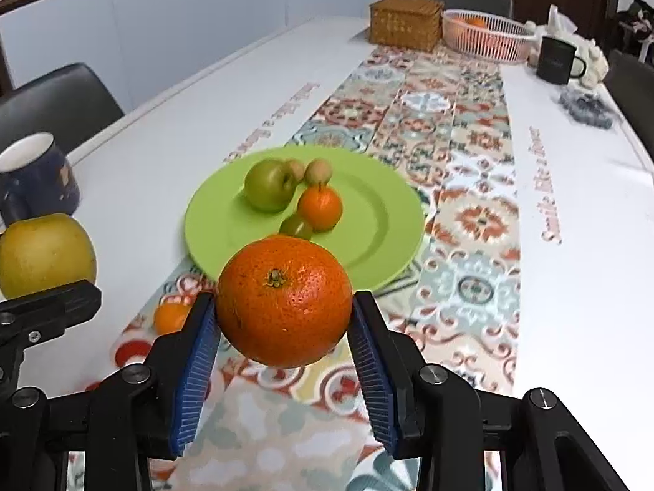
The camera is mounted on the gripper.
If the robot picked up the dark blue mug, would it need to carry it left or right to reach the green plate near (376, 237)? right
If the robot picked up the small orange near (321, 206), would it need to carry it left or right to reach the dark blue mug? left
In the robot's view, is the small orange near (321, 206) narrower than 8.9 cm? yes
